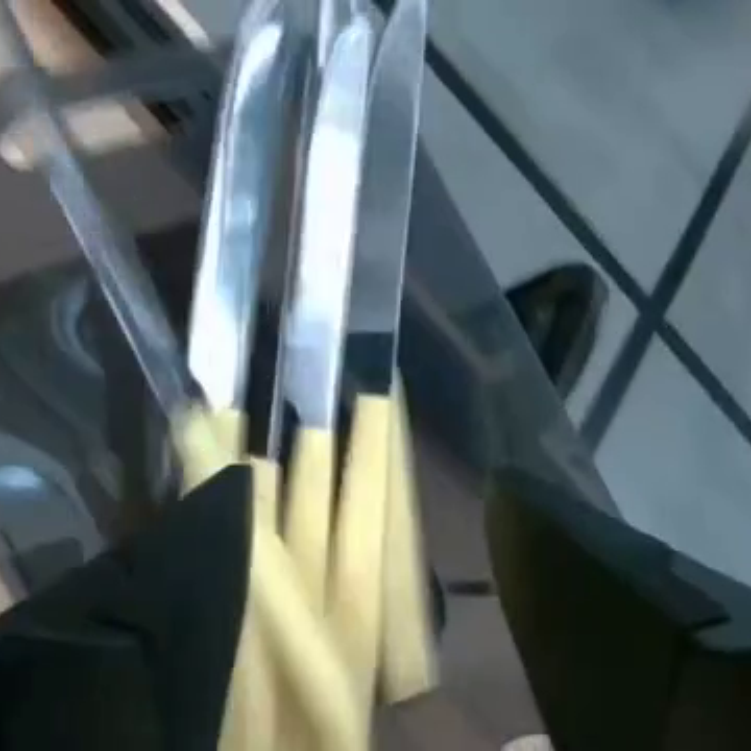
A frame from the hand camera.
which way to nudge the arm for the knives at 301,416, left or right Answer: Left.
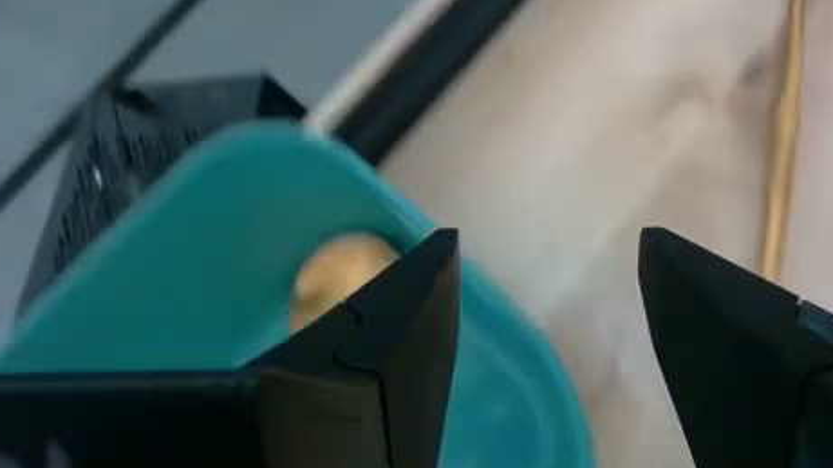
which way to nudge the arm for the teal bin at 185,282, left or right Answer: Left.
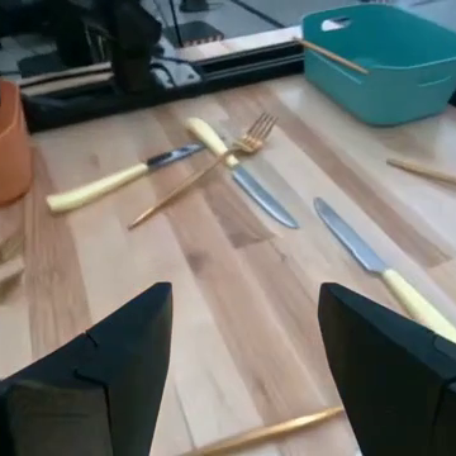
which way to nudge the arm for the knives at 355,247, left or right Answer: Right.
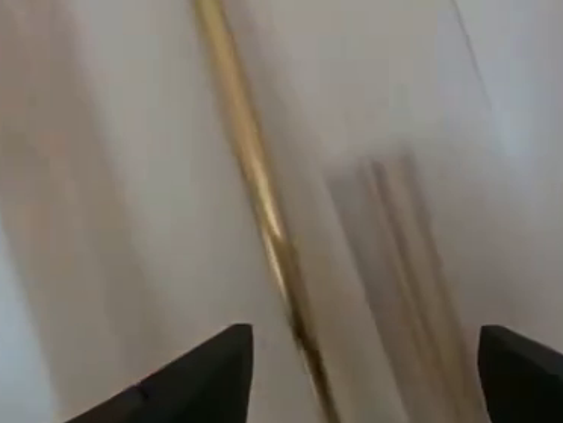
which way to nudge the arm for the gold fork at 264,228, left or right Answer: Left.
